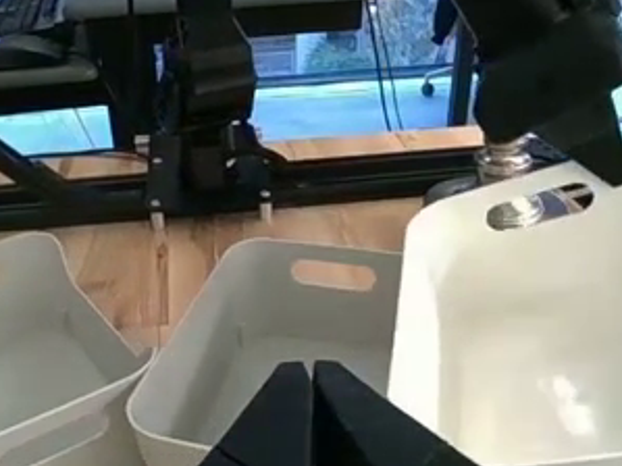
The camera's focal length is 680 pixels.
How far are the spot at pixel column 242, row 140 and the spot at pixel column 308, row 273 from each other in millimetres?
Approx. 245 mm.
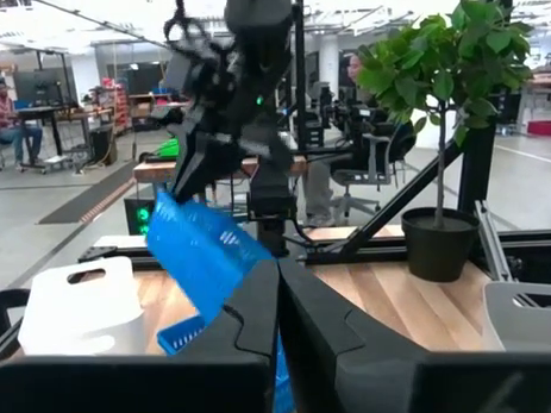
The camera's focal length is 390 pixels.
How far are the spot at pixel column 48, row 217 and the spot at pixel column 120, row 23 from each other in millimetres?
Approx. 2632 mm.
